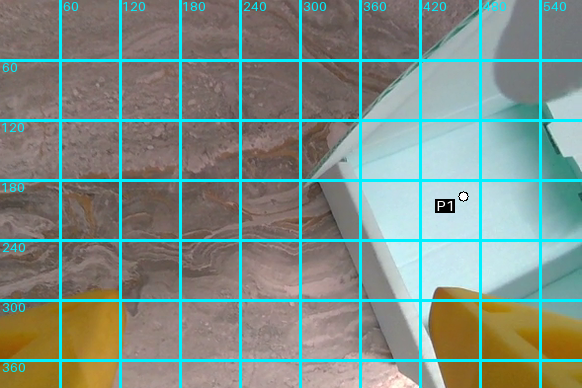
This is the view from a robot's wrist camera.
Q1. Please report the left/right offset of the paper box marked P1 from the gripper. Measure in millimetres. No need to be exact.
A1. Taken left-right from the claw, the paper box marked P1 is located 104mm to the right.

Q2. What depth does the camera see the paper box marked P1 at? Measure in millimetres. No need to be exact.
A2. The depth of the paper box marked P1 is 213mm.

